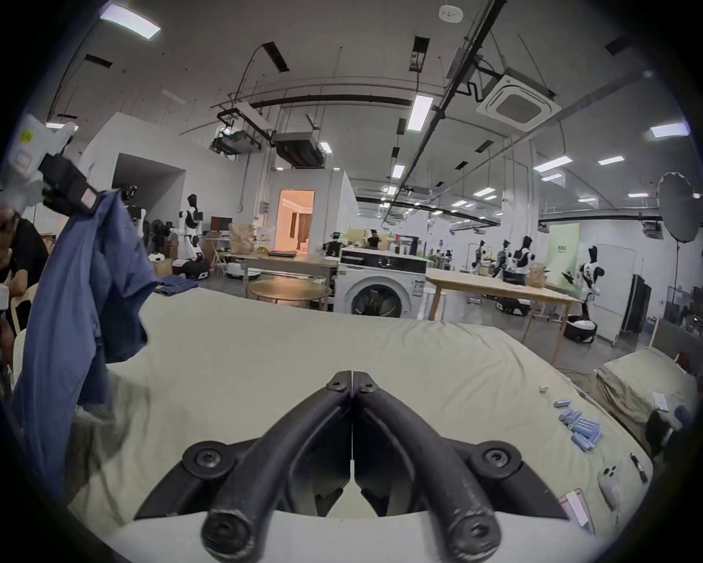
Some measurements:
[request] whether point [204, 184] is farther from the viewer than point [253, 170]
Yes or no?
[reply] no
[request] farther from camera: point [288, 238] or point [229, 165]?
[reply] point [288, 238]
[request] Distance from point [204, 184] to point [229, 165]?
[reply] roughly 3.6ft
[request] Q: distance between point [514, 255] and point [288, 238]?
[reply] roughly 21.3ft
